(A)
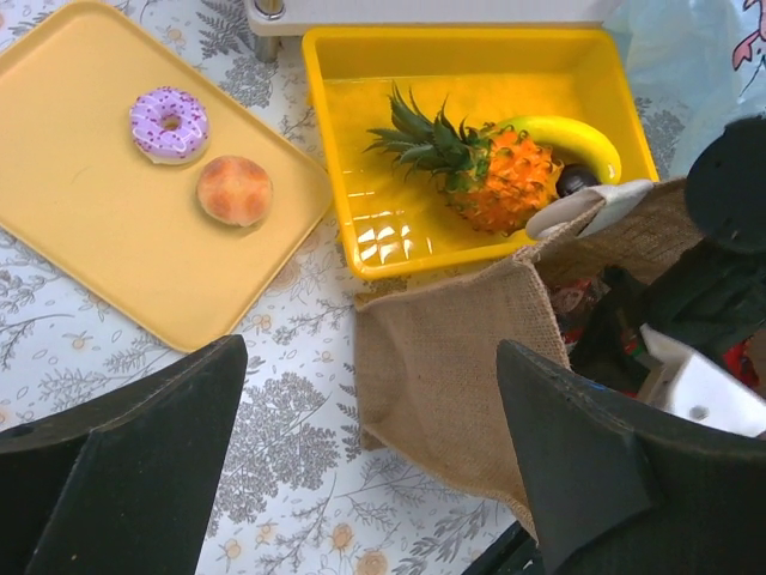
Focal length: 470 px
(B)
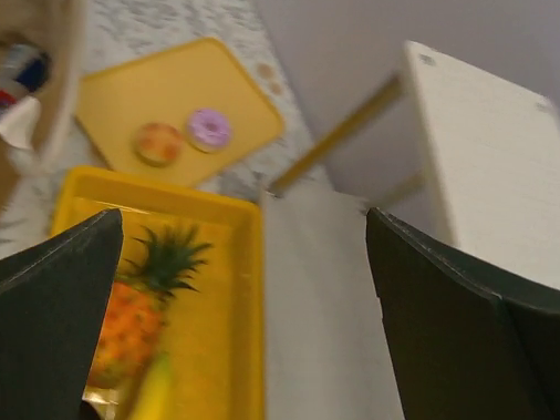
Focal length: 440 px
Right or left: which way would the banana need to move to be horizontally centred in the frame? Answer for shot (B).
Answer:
right
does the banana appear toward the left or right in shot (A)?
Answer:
right
